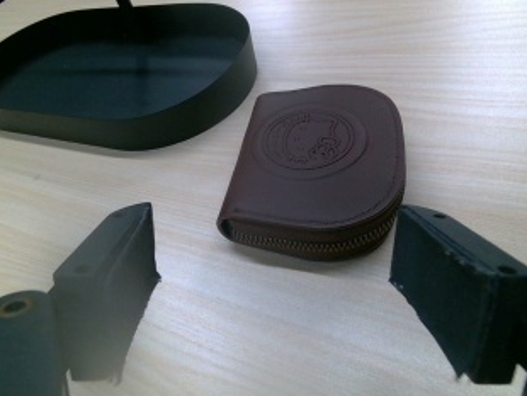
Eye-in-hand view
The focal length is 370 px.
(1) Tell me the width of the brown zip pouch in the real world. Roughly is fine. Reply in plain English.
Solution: The real-world width of the brown zip pouch is close to 8 cm.
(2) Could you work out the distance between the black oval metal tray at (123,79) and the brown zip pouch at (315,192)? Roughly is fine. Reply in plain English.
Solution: In the real scene, the black oval metal tray at (123,79) and the brown zip pouch at (315,192) are separated by 24 cm, point to point.
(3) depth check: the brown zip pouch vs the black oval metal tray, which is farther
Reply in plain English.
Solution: Ranking the brown zip pouch and the black oval metal tray by depth, the farther comes out as the black oval metal tray.
